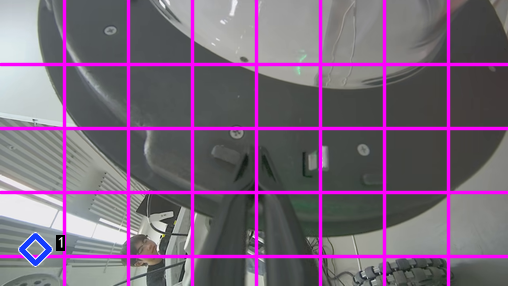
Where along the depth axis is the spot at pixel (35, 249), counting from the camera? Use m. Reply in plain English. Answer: The depth is 2.13 m.
